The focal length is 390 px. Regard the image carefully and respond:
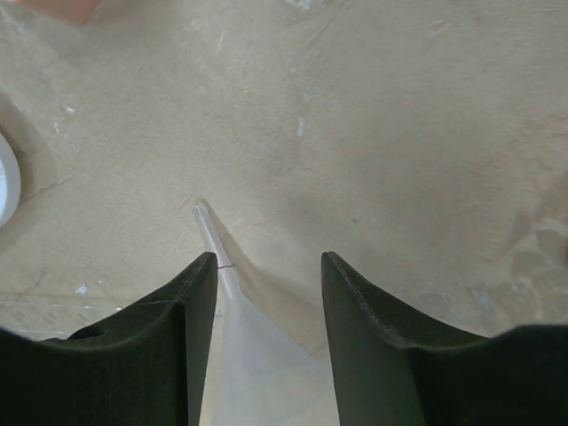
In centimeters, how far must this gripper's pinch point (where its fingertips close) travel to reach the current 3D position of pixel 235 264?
5.9

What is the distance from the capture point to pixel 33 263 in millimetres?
210

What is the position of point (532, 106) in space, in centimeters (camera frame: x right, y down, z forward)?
(11.2, -4.8, 17.6)

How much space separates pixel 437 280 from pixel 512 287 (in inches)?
1.51

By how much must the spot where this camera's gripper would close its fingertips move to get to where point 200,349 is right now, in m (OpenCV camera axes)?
(-0.018, 0.022, -0.038)

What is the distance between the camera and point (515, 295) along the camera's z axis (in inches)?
7.85

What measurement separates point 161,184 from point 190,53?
0.064m

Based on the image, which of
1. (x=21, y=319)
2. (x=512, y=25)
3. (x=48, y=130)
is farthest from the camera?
(x=21, y=319)

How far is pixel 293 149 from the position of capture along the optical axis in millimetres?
187

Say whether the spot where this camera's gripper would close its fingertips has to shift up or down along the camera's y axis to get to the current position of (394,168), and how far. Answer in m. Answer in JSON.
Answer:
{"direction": "up", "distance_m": 0.039}

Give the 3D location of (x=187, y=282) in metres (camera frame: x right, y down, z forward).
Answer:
(-0.027, 0.020, 0.107)

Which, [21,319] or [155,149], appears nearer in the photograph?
[155,149]

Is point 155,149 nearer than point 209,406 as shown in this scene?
Yes

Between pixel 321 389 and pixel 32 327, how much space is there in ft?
0.568

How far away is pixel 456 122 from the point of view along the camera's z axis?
0.180 m

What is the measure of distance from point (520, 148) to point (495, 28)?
54 mm

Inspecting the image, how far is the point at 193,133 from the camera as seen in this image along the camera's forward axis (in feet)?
0.615

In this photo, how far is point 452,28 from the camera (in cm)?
17.0

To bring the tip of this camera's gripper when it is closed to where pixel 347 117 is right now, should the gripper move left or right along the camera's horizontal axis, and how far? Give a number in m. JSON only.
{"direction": "right", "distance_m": 0.036}

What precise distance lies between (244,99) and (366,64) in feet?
0.190

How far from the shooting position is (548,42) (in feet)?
0.557

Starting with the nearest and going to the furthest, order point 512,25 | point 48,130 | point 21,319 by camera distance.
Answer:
point 512,25, point 48,130, point 21,319

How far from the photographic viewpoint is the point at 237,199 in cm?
19.5

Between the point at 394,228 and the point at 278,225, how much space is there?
2.29 inches

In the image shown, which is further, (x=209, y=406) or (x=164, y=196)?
(x=209, y=406)

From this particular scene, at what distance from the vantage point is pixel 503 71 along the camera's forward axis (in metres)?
0.173

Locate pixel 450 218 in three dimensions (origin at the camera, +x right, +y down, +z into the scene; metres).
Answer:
(0.081, 0.003, 0.191)
